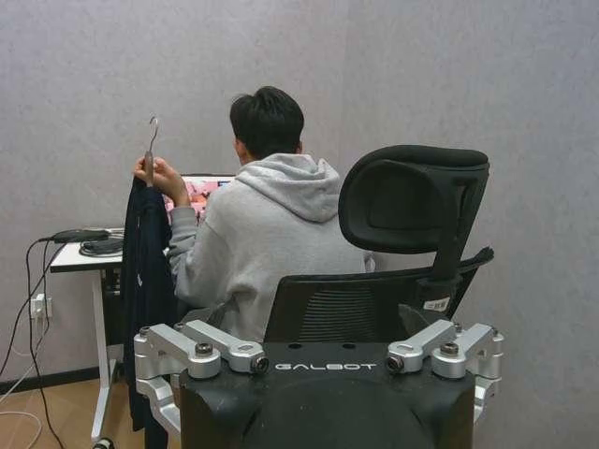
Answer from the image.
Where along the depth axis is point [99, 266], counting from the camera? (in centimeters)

Depth: 116.3 centimeters.

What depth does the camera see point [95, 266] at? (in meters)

Approximately 1.158 meters.

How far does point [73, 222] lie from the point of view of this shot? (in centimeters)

156.9 centimeters, roughly.

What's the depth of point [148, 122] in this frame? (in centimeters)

155.3 centimeters from the camera.

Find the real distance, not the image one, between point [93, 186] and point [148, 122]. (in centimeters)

Just about 36.6 centimeters.

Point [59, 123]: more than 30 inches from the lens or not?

yes

